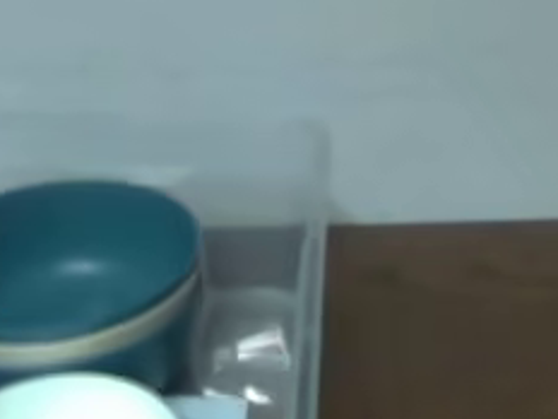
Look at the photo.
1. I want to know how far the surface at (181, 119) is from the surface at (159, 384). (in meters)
0.240 m
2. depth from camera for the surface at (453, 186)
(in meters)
0.651 m
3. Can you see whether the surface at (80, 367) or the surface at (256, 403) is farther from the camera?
The surface at (256, 403)
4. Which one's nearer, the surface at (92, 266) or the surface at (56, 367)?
The surface at (56, 367)
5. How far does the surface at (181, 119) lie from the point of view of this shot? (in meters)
0.608 m
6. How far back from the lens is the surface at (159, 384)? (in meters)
0.436 m
